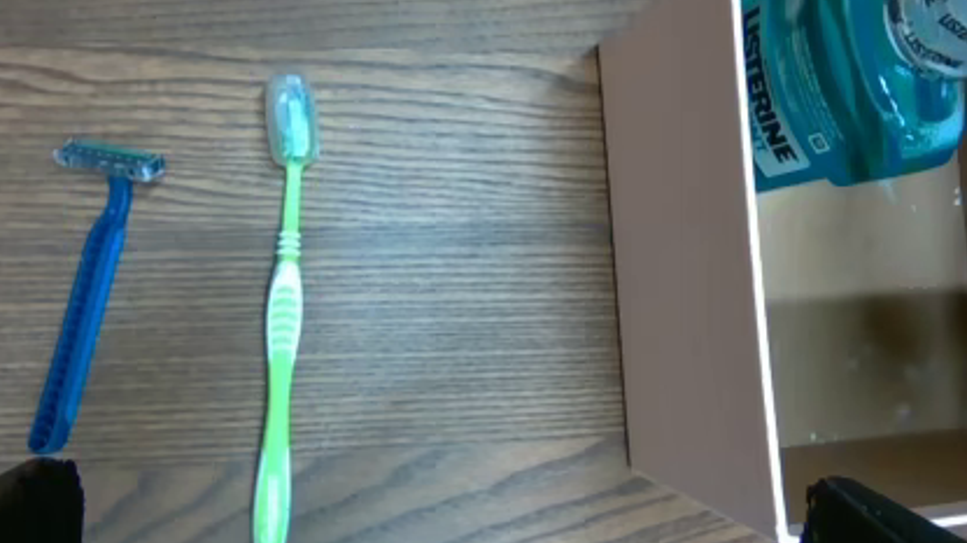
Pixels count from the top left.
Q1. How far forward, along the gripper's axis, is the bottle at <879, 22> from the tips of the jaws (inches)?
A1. 5.1 in more.

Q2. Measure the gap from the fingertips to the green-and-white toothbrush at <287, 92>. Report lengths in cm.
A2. 21.3 cm in a straight line.

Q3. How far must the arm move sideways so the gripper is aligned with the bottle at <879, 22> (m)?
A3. Roughly 0.115 m right.

